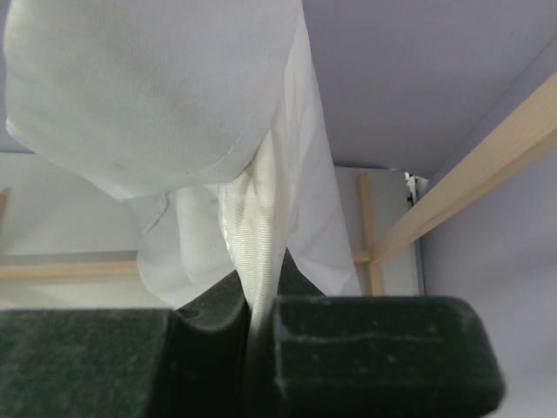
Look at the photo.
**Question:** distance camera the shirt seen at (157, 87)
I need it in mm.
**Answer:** approximately 77mm

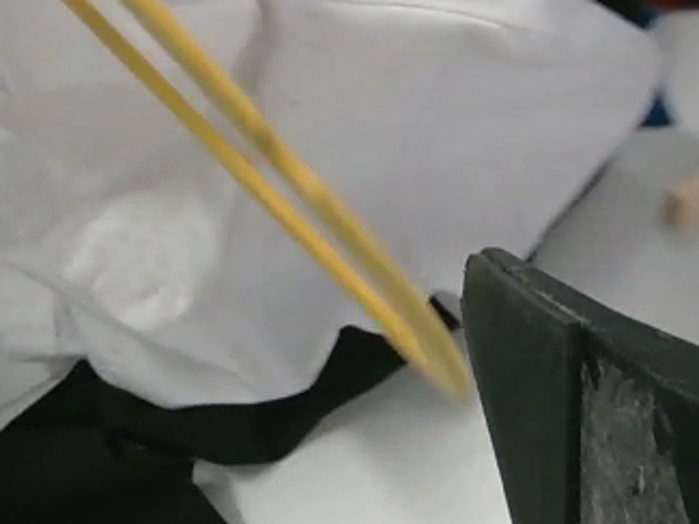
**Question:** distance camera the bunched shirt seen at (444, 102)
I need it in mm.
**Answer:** approximately 340mm

